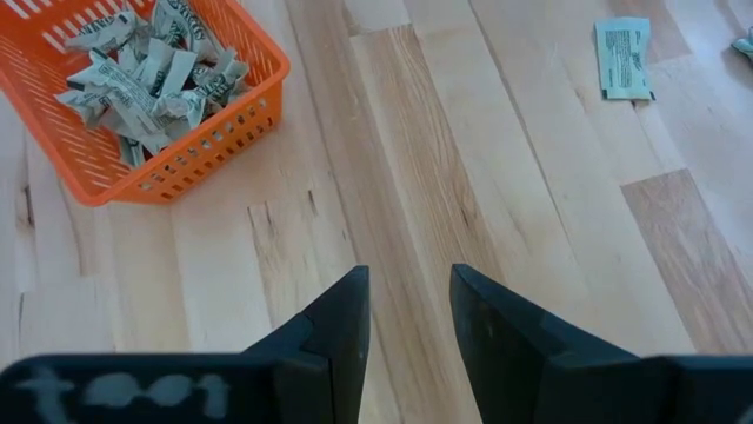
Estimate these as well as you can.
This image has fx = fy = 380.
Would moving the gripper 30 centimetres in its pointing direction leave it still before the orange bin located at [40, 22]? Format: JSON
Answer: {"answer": false}
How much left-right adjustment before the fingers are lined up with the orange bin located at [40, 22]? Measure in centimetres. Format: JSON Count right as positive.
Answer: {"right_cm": -21.0}
